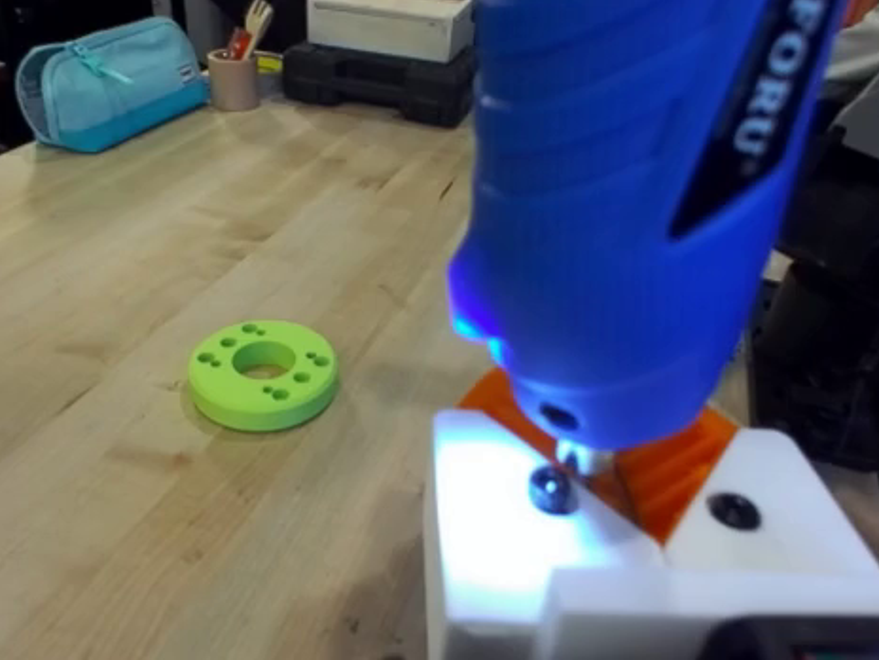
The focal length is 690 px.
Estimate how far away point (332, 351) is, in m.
0.425
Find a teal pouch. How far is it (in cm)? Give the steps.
Location: (110, 82)
Opposite edges: (96, 33), (123, 138)
Size in the image = sqrt((123 - 96)^2 + (138 - 33)^2) = 108 px
Physical size ≈ 10.7 cm
Depth = focal length * physical size / size in the image = 690 * 10.7 / 108 = 68.4 cm
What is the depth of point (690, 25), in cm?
8.2
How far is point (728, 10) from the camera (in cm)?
8.1
